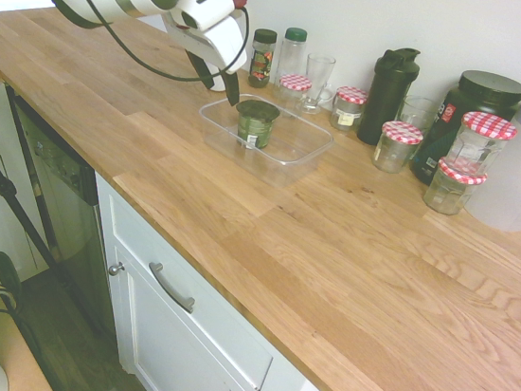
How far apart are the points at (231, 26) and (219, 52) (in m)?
0.040
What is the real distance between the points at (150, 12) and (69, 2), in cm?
10.4
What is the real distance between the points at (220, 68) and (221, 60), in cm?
4.5
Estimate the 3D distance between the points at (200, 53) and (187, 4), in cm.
10.2
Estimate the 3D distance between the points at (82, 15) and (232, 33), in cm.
20.5
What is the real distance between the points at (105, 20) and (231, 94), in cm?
24.6
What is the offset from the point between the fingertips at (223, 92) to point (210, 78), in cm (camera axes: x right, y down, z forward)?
-2.4, -3.2, 1.6
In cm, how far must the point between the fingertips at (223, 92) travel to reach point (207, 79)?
4.4
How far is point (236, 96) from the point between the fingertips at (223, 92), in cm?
5.1
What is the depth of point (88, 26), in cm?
50.9
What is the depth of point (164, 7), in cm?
45.3
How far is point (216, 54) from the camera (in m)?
0.566
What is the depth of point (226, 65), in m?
0.556
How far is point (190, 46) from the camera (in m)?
0.631
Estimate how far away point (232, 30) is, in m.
0.534
